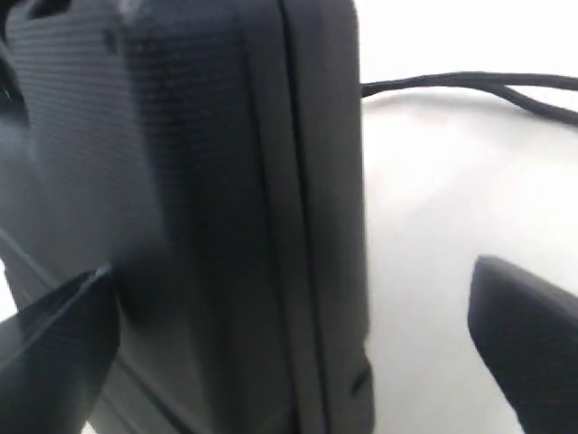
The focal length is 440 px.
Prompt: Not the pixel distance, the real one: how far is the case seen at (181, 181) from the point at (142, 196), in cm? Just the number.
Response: 1

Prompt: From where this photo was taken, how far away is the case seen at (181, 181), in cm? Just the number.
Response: 9

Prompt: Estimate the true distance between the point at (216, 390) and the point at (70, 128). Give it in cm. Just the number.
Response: 7

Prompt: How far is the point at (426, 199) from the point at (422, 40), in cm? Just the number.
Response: 16

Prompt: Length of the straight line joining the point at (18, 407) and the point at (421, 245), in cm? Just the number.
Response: 20

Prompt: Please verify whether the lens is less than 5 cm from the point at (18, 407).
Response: No

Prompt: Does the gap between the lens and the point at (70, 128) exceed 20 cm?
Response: No

